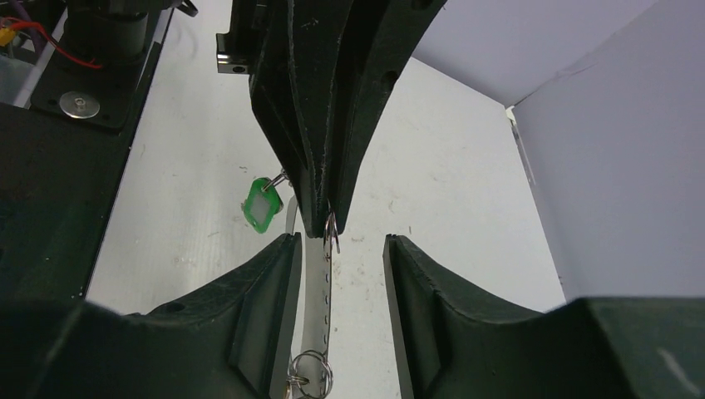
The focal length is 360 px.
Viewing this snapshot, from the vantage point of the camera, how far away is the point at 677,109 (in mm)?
588

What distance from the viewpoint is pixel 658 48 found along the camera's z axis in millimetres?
632

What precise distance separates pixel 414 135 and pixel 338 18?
502 millimetres

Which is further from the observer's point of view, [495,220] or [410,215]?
[495,220]

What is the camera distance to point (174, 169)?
1.168 feet

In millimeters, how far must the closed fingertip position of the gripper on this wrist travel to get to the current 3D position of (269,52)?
85

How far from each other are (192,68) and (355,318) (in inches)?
13.50

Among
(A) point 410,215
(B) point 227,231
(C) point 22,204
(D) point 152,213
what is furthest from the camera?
(A) point 410,215

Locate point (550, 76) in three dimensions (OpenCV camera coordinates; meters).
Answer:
(0.449, -0.273, 0.800)

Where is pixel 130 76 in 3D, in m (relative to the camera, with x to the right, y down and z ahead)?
(-0.224, -0.125, 0.365)

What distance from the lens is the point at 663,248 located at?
1.859 feet

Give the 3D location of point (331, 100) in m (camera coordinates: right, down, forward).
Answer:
(-0.007, -0.039, 0.143)

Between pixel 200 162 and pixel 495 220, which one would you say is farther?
pixel 495 220

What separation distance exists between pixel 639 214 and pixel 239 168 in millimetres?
651

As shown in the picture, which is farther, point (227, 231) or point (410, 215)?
point (410, 215)

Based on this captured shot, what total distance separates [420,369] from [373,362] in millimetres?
330

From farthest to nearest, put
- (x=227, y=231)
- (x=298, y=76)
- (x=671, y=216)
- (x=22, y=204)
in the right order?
1. (x=671, y=216)
2. (x=227, y=231)
3. (x=22, y=204)
4. (x=298, y=76)

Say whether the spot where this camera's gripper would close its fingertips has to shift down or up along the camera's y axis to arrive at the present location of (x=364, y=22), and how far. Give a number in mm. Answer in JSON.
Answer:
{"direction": "up", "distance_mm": 82}

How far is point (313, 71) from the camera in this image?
0.425 feet

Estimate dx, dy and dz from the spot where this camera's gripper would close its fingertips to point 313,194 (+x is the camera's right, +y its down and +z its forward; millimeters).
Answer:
(-13, -20, 10)

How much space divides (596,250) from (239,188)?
0.637 metres

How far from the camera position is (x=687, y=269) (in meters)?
0.536

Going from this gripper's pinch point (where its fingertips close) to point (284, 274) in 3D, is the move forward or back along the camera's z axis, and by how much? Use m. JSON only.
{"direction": "back", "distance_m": 0.038}

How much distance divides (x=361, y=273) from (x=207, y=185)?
196 mm

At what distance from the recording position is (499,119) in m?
0.815

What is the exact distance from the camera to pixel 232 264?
1.135 ft

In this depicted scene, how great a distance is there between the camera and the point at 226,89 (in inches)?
17.09
